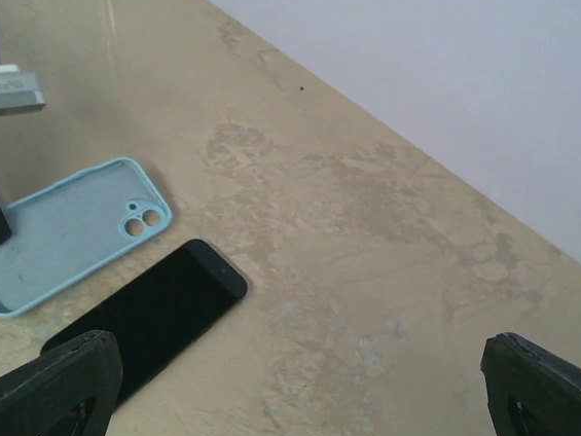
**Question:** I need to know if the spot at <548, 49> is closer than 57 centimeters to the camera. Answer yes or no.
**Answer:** yes

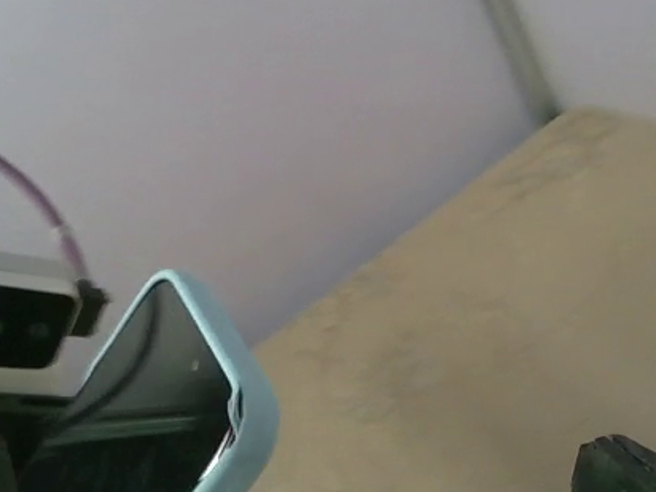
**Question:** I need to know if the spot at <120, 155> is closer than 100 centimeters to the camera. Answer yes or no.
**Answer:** yes

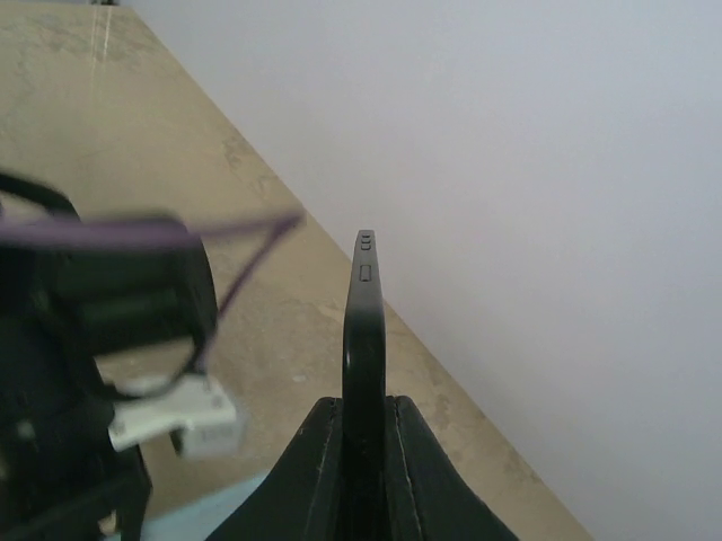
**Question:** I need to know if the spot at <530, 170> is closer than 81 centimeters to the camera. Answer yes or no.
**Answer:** yes

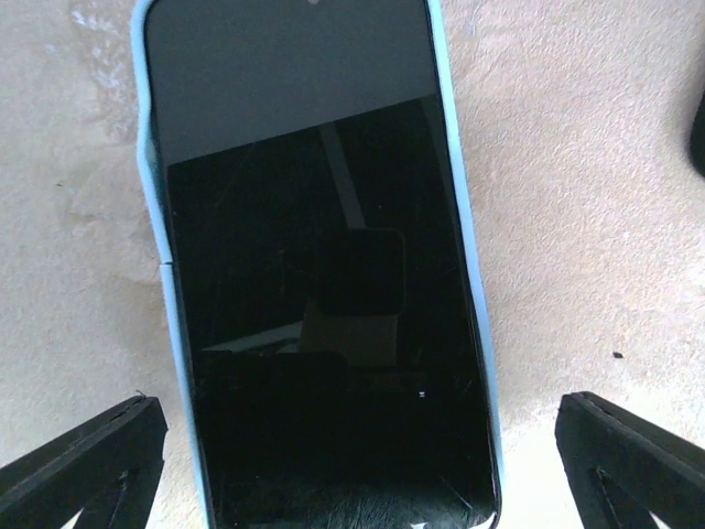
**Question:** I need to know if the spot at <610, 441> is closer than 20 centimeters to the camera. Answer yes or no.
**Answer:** yes

